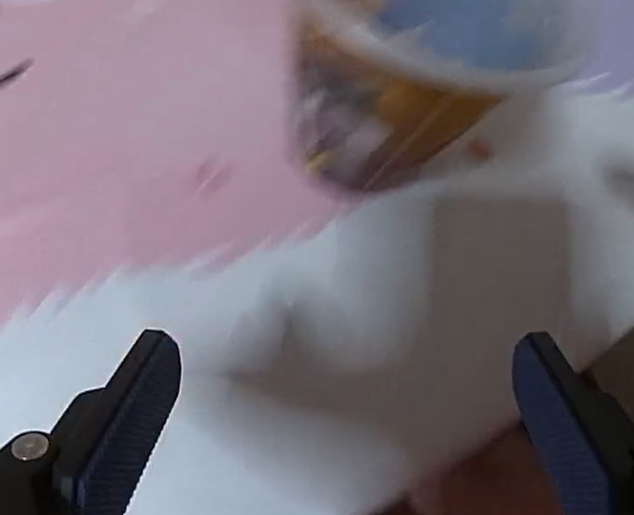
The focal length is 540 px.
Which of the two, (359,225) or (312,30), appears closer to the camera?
(312,30)

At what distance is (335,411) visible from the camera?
0.20 m

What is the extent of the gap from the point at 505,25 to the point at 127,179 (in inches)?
6.17

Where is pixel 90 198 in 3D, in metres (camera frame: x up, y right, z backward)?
(0.022, -0.093, -0.207)

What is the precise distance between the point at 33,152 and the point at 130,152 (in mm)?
44

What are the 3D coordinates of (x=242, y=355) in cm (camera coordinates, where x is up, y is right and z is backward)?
(-3.7, -2.8, -20.2)

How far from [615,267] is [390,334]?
0.405 ft

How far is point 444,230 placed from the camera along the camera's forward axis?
229 millimetres

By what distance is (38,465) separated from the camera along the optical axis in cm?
8.1

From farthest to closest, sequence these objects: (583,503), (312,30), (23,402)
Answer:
(23,402), (312,30), (583,503)

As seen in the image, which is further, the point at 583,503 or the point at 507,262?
the point at 507,262

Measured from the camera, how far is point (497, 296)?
0.739 feet

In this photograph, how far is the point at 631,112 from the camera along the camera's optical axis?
26.8 centimetres

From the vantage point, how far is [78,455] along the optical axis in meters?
0.09

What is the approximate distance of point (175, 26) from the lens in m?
0.23

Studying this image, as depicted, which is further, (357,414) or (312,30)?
(357,414)

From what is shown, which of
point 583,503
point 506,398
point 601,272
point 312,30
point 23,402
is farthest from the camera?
point 601,272

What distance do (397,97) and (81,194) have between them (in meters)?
0.14

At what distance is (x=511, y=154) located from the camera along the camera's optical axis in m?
0.24

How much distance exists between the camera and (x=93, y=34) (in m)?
0.23

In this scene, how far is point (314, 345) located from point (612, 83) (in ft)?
0.75

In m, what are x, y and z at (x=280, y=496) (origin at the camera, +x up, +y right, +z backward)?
(-0.091, -0.015, -0.191)

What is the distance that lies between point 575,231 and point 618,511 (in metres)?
0.20
